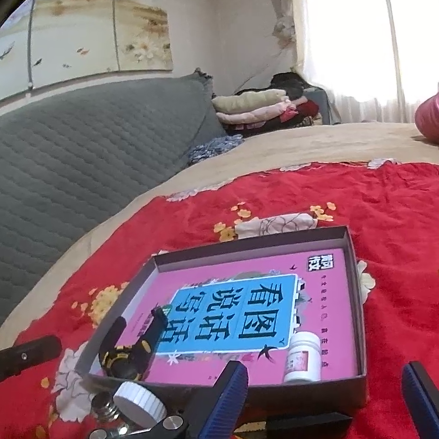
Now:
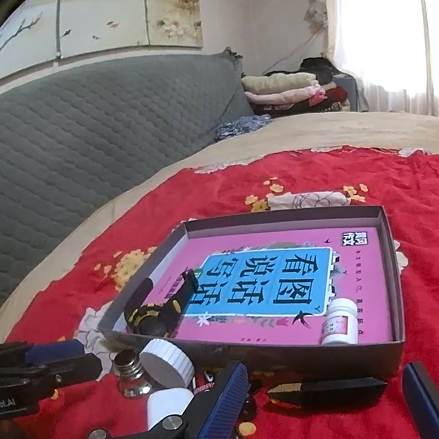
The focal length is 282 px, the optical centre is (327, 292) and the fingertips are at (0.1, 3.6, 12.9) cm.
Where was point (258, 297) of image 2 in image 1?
[224, 333]
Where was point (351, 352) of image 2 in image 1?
[313, 389]
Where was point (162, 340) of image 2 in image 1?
[132, 383]
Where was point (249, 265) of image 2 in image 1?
[216, 299]
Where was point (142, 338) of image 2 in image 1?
[115, 381]
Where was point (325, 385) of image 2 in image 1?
[290, 422]
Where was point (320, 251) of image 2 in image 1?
[285, 279]
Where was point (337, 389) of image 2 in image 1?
[302, 426]
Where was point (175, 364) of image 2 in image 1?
[145, 407]
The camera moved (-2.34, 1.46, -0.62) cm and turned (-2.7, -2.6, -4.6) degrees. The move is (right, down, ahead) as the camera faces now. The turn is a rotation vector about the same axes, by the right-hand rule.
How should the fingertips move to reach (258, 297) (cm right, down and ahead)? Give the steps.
In image 1: (224, 333)
Lens distortion: too large to triangulate
Estimated depth: about 28.1 cm
Right of the camera: about -7.0 cm
Down from the camera: about 0.6 cm
From the fingertips = (right, down, depth) - fingertips = (-7.0, 0.6, 28.1) - (0.1, 3.6, 12.9) = (-7.1, -3.0, 15.2) cm
Between the fingers? no
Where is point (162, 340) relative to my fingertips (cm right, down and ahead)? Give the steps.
In image 1: (132, 383)
Lens distortion: too large to triangulate
Estimated depth: about 20.3 cm
Right of the camera: about -13.7 cm
Down from the camera: about 4.0 cm
From the fingertips = (right, down, depth) - fingertips = (-13.7, 4.0, 20.3) - (0.1, 3.6, 12.9) = (-13.8, 0.4, 7.4) cm
Between the fingers? no
